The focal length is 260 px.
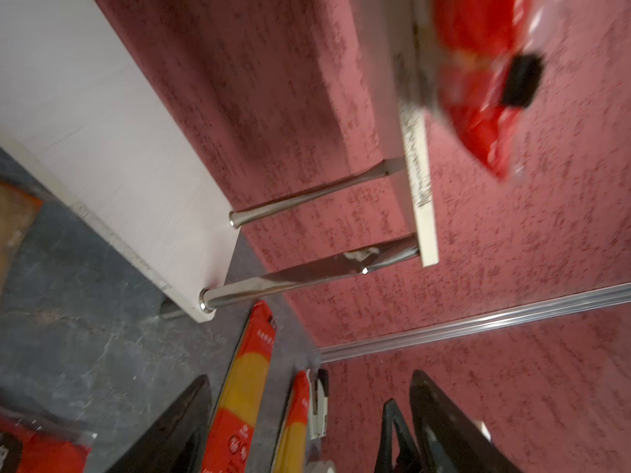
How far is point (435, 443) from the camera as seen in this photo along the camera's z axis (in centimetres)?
8.0

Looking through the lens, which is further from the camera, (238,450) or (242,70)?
(242,70)

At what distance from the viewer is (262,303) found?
1.864ft

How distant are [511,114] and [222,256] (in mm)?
377

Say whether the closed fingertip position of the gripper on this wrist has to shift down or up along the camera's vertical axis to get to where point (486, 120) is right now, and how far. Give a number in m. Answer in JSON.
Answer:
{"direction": "up", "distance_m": 0.094}

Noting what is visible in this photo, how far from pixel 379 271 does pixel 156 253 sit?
0.564 m

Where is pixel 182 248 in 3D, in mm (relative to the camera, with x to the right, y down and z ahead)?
(-165, 14, 328)

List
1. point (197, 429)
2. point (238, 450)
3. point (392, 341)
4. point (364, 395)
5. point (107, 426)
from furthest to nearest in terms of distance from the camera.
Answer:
point (392, 341) > point (364, 395) > point (238, 450) > point (107, 426) > point (197, 429)

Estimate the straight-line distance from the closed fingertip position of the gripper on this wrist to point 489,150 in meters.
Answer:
0.116

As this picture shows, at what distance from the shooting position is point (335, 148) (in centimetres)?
52.5

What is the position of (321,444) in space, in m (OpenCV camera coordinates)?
(0.016, 0.567, 0.780)

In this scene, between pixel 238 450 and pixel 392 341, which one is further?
pixel 392 341

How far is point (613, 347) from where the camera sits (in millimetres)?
702

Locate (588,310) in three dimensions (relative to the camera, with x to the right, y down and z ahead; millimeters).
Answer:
(784, 197, 778)

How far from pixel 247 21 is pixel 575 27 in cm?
49.8

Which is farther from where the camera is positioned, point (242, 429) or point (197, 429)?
point (242, 429)

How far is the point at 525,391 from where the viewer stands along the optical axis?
27.66 inches

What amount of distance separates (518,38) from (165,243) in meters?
0.330

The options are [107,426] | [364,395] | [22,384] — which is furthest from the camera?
[364,395]

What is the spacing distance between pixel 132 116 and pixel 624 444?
1.065m

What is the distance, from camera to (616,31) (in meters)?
0.410

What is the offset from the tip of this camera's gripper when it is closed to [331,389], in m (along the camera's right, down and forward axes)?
(0.053, 0.421, 0.789)

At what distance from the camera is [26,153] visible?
198 millimetres

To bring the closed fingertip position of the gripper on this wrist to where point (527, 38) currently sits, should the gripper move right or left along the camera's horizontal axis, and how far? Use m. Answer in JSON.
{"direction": "right", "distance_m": 0.072}

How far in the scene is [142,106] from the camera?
32.6 centimetres

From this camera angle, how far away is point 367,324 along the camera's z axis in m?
0.876

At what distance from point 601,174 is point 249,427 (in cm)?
79.9
